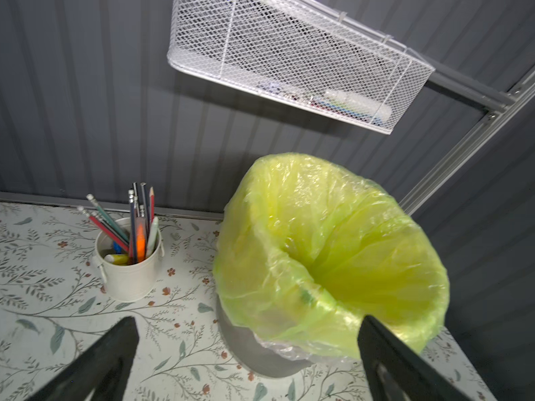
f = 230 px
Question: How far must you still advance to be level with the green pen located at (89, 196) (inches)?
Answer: 9.4 in

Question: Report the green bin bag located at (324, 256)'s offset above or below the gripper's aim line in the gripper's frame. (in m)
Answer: down: 0.186 m

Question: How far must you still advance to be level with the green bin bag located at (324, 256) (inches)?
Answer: 10.3 in

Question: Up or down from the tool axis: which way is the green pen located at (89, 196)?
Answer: down

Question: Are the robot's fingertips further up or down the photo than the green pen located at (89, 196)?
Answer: down

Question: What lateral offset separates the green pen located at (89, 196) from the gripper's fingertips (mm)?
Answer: left: 234 mm

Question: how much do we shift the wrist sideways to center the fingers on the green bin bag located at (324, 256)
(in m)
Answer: right: 0.142 m

